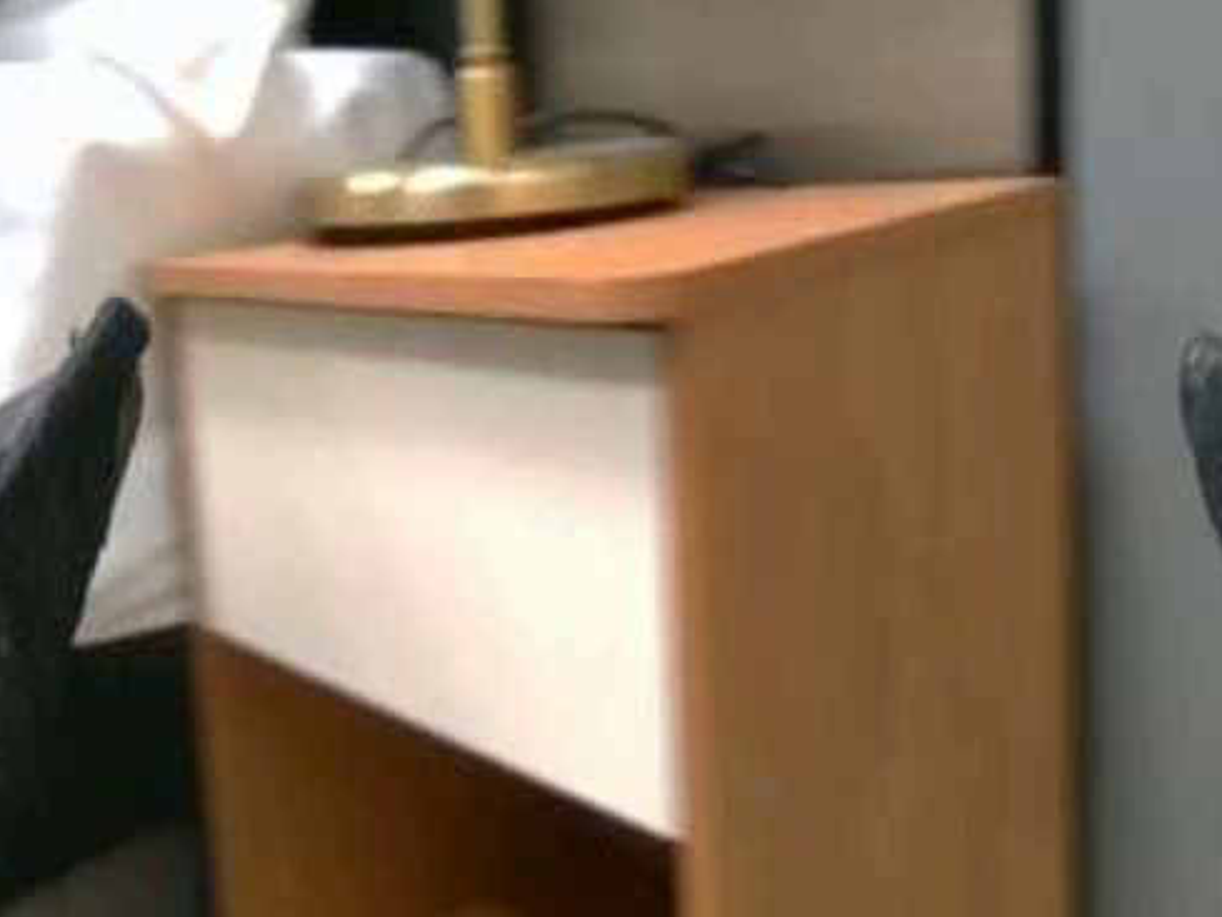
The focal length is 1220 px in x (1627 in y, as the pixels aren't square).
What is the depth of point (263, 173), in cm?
70.8
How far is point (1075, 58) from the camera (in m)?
0.671
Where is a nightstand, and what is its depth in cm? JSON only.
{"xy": [678, 600], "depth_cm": 44.8}
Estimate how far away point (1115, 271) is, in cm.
67.5
